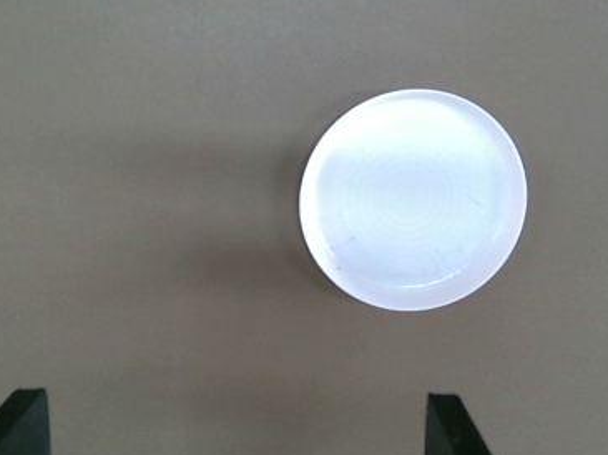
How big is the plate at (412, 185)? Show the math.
Physical size ≈ 18.7 cm
Edges: (299, 200), (525, 200)
Size in the image = 525 - 299 = 226 px
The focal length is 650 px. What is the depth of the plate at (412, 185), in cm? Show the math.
Depth = focal length · physical size / size in the image = 650 · 18.7 / 226 = 53.8 cm
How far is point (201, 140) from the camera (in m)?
0.529
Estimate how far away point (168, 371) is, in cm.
56.8
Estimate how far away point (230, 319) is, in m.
0.560
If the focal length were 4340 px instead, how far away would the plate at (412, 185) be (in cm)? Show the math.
Depth = focal length · physical size / size in the image = 4340 · 18.7 / 226 = 359.1 cm
